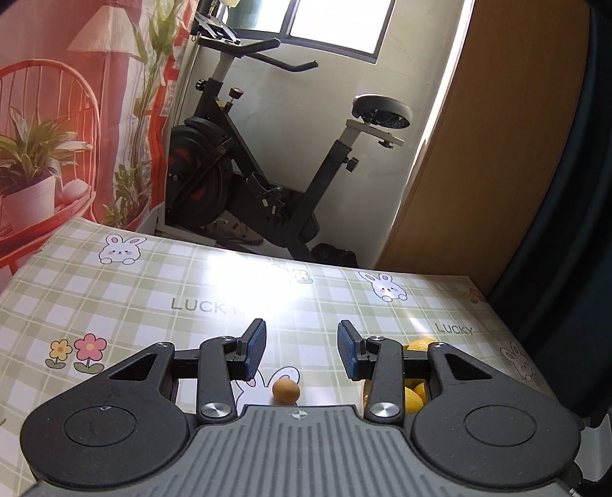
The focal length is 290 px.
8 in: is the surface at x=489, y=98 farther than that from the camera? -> yes
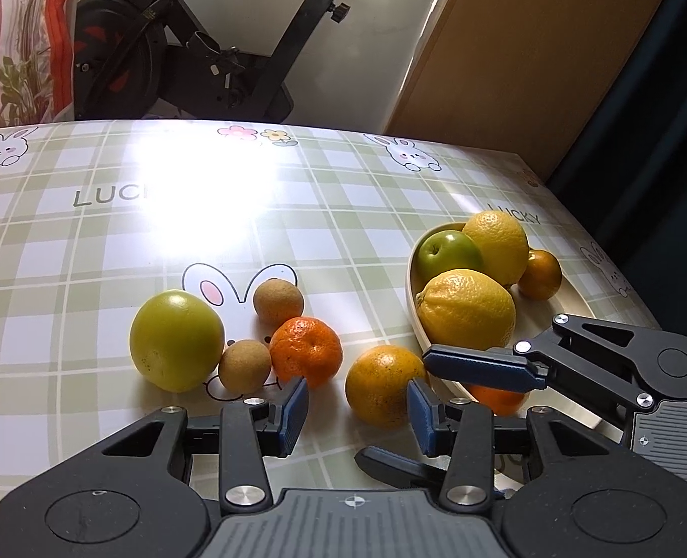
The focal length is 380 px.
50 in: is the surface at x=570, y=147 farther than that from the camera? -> no
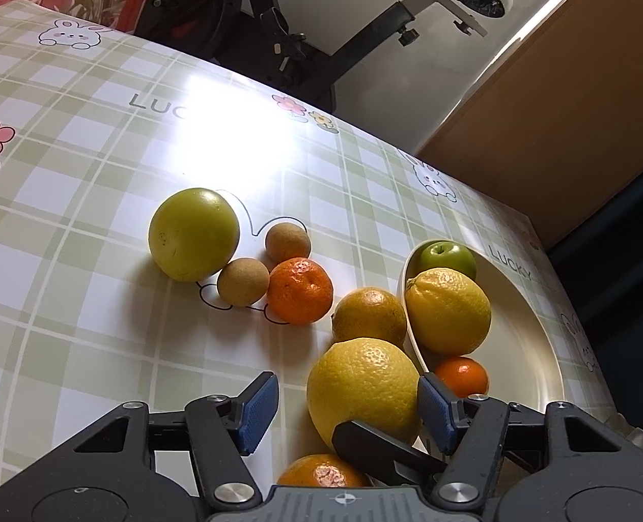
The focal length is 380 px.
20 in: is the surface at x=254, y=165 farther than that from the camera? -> no
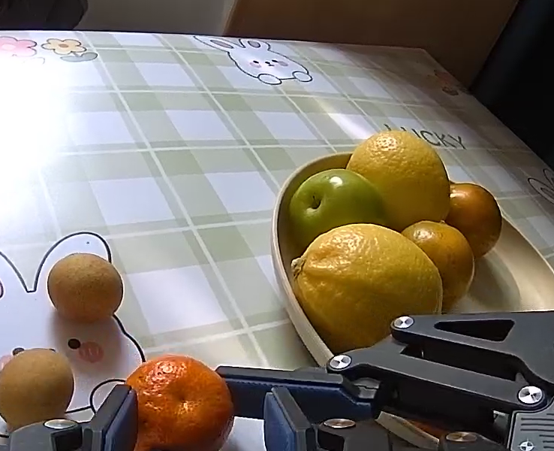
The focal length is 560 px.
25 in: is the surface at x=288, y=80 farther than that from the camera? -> no
